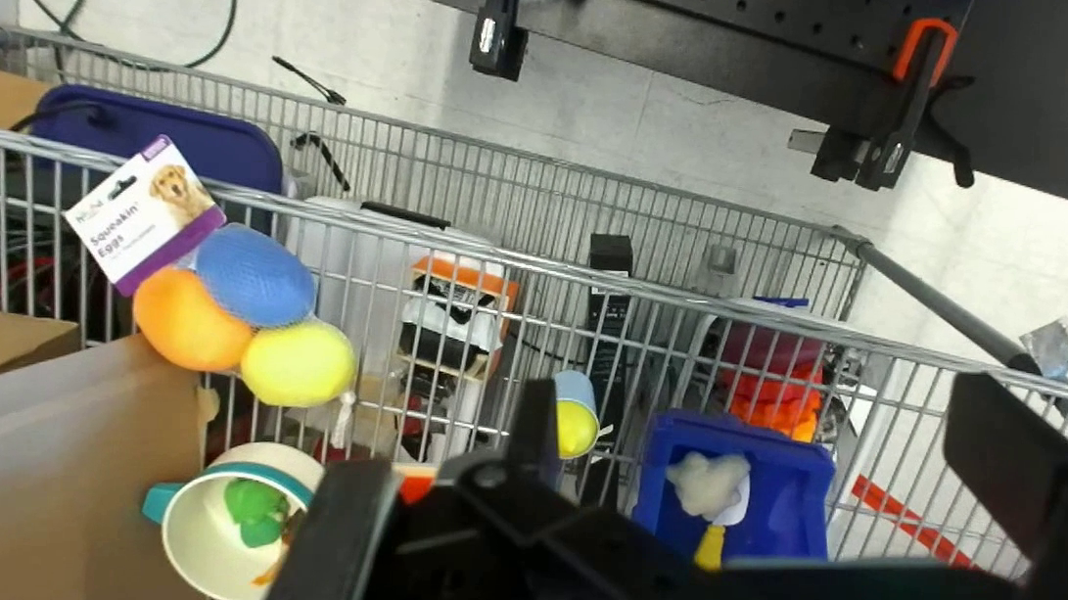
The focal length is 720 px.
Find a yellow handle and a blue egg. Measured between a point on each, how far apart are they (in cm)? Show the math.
Yellow handle: at (712, 546), depth ≈ 61.9 cm
Blue egg: at (255, 273), depth ≈ 50.0 cm
Offset across the image ≈ 40.2 cm
Depth offset = 61.9 − 50.0 = 11.9 cm
Distance = √(offset across the image² + depth offset²) = √(40.2² + 11.9²) = 41.9 cm
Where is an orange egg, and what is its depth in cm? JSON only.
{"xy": [191, 322], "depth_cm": 50.9}
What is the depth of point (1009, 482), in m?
0.136
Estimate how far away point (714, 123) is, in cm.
122.6
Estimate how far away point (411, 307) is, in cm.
96.0
